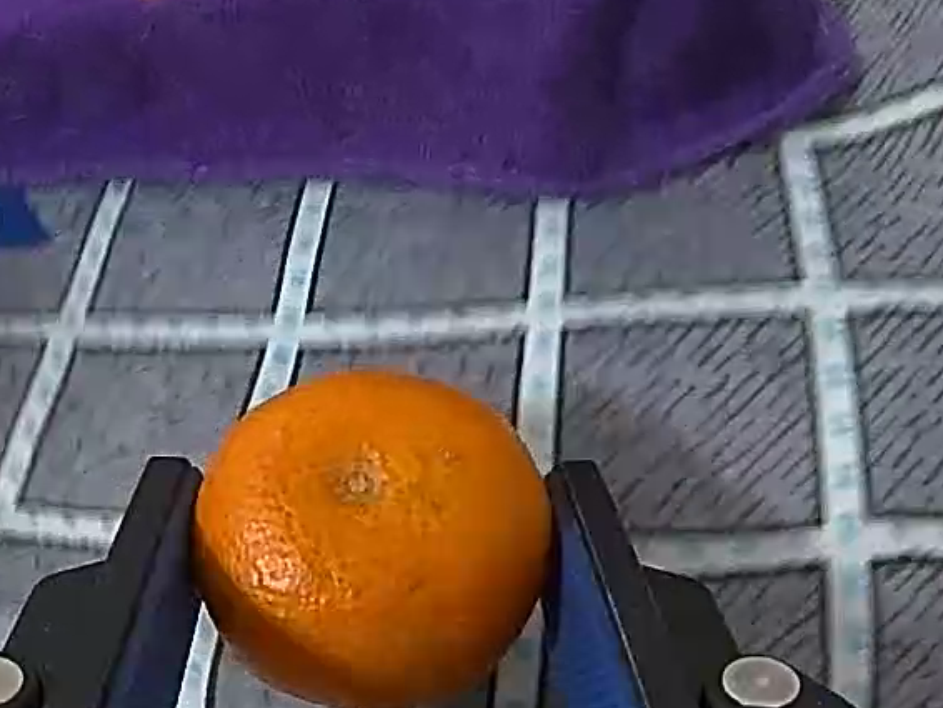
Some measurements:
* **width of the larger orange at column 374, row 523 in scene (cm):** 4
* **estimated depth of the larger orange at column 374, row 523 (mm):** 100
